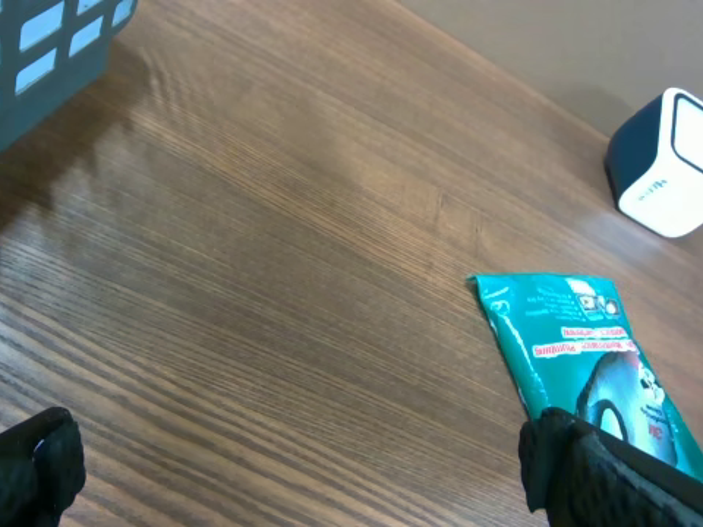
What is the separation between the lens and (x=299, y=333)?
9.44 inches

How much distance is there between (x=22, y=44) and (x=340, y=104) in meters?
0.237

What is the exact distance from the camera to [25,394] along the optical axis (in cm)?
16.6

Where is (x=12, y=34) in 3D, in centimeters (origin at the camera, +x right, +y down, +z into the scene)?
(-11.8, -8.0, 15.5)

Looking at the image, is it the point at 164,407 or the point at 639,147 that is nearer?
the point at 164,407

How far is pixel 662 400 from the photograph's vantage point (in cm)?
32.3

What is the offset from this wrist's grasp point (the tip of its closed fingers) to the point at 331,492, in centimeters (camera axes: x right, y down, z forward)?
(0.1, 6.5, 11.0)

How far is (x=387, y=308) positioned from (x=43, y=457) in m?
0.213

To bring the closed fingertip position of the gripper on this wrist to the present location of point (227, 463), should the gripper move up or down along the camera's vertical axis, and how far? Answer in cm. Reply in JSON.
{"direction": "down", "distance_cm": 4.7}

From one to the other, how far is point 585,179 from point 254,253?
394mm

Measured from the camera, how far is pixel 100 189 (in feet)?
0.744

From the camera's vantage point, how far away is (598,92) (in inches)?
22.78

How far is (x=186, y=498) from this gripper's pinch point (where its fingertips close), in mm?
111

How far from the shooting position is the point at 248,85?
328mm

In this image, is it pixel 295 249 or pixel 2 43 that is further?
pixel 295 249

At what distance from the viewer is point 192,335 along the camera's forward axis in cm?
21.1

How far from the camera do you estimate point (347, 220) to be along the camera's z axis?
0.990 feet

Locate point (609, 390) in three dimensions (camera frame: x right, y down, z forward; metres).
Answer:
(0.156, 0.077, 0.302)

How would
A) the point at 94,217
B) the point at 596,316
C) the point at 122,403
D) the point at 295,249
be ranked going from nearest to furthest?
1. the point at 122,403
2. the point at 94,217
3. the point at 295,249
4. the point at 596,316

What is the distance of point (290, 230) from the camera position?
0.274 m

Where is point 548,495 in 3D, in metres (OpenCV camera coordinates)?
(0.037, 0.044, 0.094)

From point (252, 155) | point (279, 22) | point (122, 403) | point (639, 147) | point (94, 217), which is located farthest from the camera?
point (639, 147)

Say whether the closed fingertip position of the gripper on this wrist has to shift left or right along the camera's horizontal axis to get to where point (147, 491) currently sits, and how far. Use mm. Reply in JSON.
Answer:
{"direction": "left", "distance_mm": 66}

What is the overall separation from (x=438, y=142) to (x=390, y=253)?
15.0 cm

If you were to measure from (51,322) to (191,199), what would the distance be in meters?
0.096

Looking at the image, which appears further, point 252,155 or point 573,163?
point 573,163

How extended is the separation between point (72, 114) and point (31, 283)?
0.346 feet
